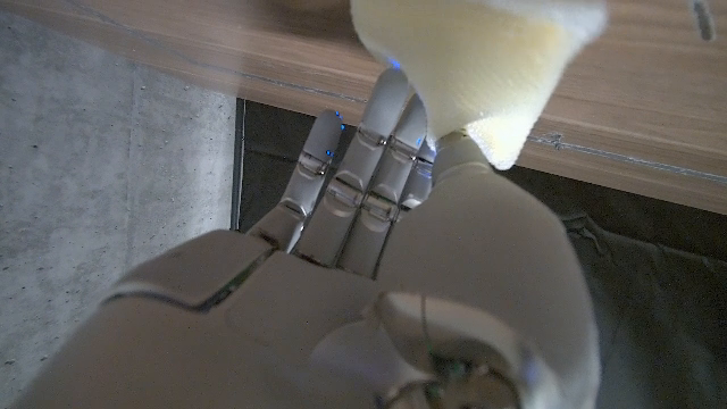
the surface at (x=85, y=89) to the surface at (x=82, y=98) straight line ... 14 millimetres
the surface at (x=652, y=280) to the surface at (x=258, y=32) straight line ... 689 millimetres
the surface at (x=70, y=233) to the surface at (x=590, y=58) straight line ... 678 millimetres
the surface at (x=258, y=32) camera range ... 169 millimetres
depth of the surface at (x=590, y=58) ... 103 millimetres
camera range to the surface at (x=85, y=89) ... 399 millimetres
